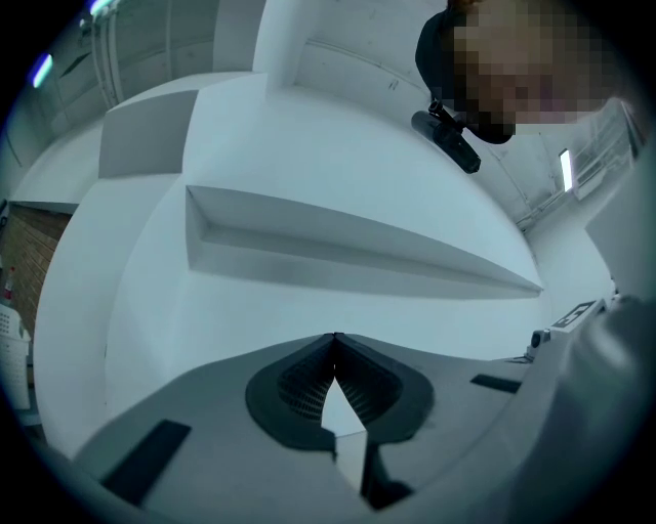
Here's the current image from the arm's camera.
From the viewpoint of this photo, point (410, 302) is 49.8 cm away.
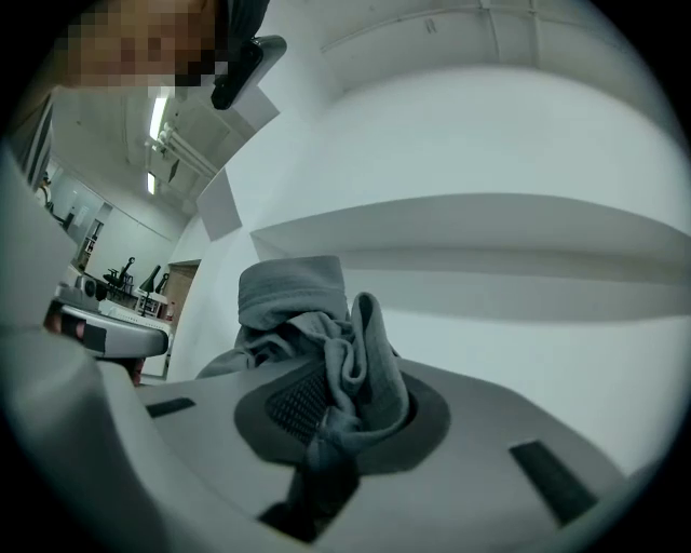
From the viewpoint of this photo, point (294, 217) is 36.6 cm away.
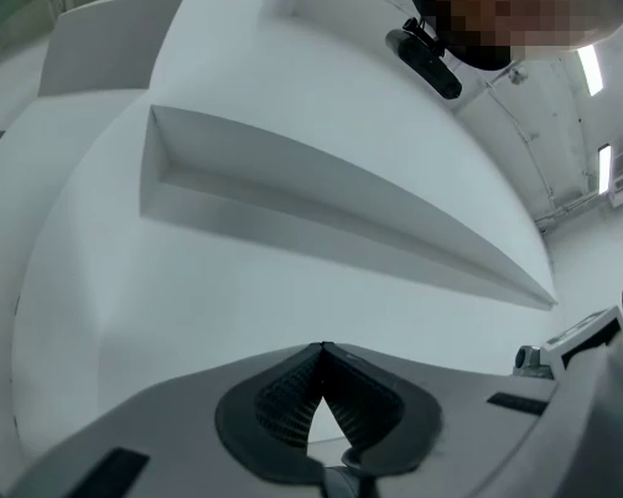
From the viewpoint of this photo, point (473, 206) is 53.6 cm away.
